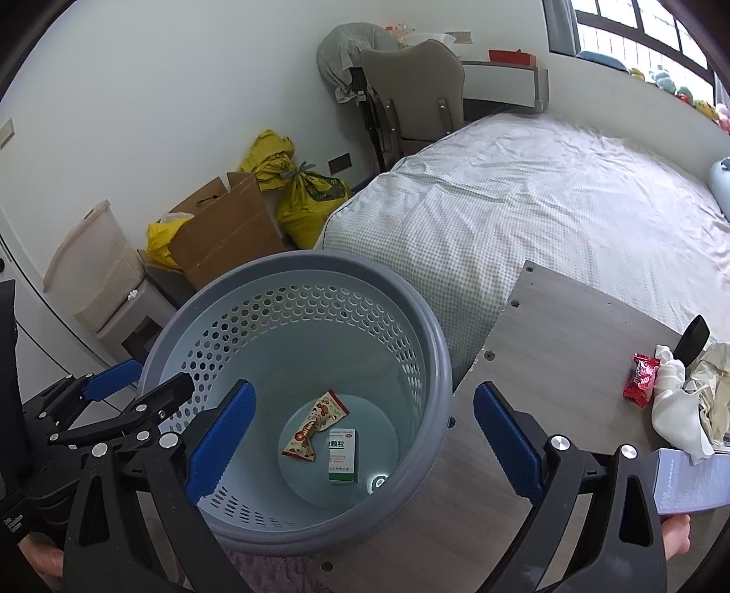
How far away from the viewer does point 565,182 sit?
49.8 cm

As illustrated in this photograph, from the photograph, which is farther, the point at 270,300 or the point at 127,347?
the point at 127,347

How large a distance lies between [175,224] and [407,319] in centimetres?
82.2

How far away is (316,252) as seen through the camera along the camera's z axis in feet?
0.878

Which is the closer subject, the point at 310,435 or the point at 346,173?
the point at 310,435

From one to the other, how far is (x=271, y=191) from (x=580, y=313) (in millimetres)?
1294

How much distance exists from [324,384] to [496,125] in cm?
106.4

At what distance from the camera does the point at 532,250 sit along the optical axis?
37.3 centimetres

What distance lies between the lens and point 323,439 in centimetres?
38.4

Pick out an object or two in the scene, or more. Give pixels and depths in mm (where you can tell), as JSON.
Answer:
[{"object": "red candy wrapper", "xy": [640, 372]}, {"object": "table", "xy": [560, 328], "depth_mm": 187}, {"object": "bed", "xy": [547, 191], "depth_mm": 479}]

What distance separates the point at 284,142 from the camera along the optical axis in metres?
1.091

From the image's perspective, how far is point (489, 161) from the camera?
606 mm

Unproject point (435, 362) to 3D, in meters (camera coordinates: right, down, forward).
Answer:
(0.044, 0.037, 0.172)

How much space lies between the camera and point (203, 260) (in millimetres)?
824

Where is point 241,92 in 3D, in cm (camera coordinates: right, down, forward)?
(-54.7, -94.0, 88.2)

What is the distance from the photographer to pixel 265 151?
103.1cm

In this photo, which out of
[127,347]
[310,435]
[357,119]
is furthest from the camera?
[357,119]

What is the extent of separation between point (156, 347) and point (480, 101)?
59.26 inches
